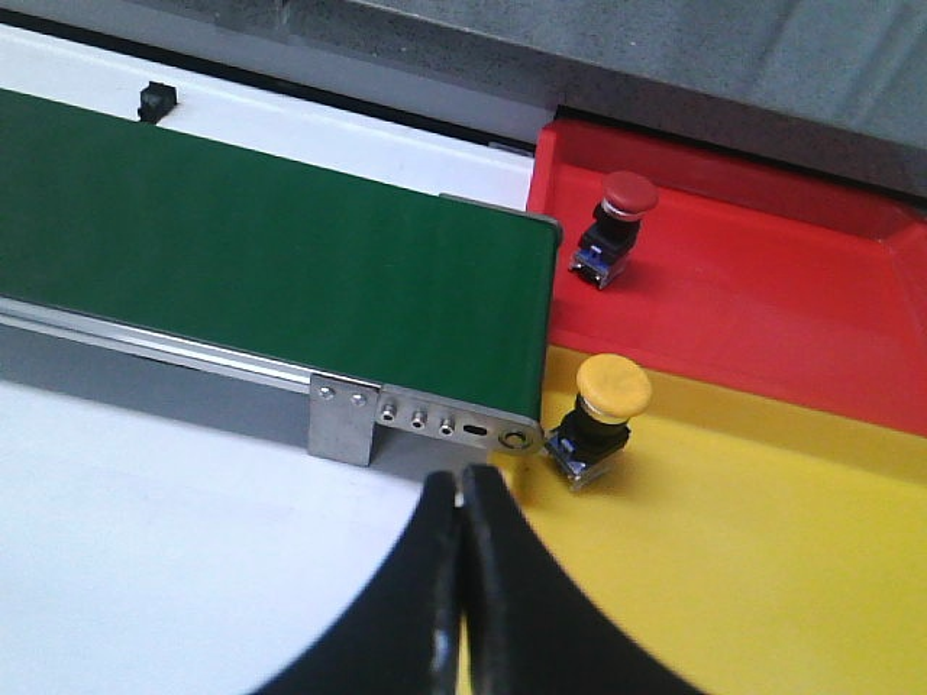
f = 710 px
- In photo terms, if a rope tied to the yellow button @ (616, 390) is pulled rightwards, does the yellow button @ (616, 390) move toward the centre or away from the centre?
- Away from the centre.
- Which side of the image centre has room free of the red tray @ (774, 283), left or right?
- Left.
